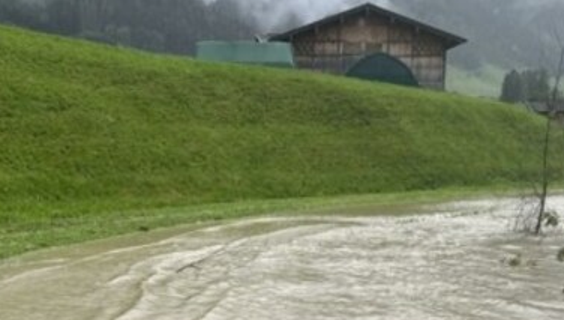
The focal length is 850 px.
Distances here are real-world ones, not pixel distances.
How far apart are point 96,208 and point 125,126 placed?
7.37 m

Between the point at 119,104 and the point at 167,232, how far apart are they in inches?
554

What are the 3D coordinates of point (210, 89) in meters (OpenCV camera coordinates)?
(-3.15, -3.09, 37.74)

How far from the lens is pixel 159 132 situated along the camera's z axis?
31328 millimetres

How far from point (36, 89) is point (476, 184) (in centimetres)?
2001

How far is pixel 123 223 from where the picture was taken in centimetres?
2046

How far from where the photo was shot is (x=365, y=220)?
23.2 m

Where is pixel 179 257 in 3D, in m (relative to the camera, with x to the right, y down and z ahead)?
(-1.87, 1.77, 15.29)

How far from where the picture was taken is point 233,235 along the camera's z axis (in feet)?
62.2

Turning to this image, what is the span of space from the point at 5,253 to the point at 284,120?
2310 centimetres

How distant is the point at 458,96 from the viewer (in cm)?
5157

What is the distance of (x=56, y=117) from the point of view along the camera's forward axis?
29002mm

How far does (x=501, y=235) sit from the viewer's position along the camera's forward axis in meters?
19.9

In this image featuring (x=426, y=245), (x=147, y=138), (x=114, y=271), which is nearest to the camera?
(x=114, y=271)

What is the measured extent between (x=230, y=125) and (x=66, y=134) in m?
8.32

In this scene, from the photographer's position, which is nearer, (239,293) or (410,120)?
(239,293)

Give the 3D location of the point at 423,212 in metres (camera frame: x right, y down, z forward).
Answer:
(4.34, 1.62, 26.20)

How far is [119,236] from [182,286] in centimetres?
622

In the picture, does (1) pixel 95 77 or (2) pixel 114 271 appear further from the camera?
(1) pixel 95 77

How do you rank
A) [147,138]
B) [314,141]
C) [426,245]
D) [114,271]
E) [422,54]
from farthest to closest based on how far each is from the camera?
[422,54] → [314,141] → [147,138] → [426,245] → [114,271]

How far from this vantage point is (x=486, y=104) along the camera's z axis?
5122 cm

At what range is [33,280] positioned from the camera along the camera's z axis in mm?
12575

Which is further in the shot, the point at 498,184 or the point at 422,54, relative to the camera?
the point at 422,54
